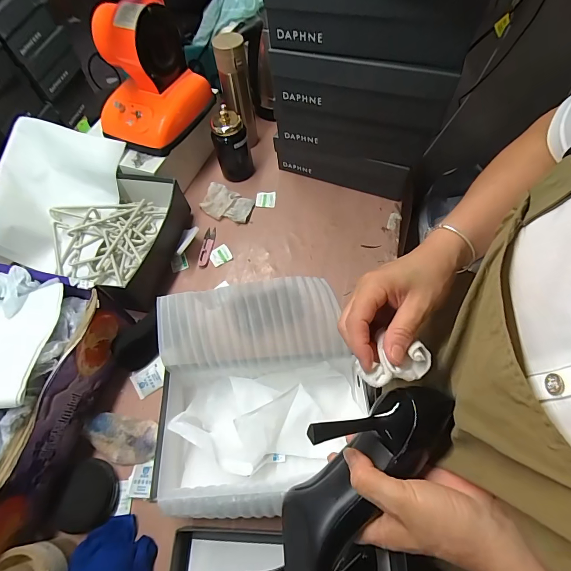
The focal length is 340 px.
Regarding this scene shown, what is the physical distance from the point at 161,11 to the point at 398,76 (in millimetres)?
438

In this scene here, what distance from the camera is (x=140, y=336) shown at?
58.5 centimetres

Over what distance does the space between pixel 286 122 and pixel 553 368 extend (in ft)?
2.02

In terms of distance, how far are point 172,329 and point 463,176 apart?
2.801ft

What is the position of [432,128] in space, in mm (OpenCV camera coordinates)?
(248, -264, 568)

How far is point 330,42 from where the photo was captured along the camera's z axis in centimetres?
50.5

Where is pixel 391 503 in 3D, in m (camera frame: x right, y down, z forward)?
(0.075, 0.154, 0.237)

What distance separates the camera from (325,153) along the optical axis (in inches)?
27.84

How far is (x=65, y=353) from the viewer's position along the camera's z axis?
0.47 metres

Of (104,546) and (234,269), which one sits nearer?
(104,546)

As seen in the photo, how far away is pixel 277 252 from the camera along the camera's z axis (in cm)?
70.5

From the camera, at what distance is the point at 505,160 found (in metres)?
0.35

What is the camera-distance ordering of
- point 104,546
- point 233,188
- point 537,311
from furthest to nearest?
point 233,188 → point 104,546 → point 537,311

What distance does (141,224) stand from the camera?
718mm

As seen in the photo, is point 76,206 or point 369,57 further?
point 76,206

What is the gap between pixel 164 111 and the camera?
0.67m

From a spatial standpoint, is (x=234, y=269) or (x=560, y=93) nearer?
(x=234, y=269)

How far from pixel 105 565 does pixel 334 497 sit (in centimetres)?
37.3

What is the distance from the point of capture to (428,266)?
0.29 metres

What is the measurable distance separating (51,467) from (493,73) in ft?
3.56

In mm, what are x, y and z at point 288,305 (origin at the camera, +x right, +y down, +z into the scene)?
(5, 28, 481)

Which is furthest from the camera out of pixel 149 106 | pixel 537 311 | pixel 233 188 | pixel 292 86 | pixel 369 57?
pixel 233 188

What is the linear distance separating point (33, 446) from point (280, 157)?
688 millimetres
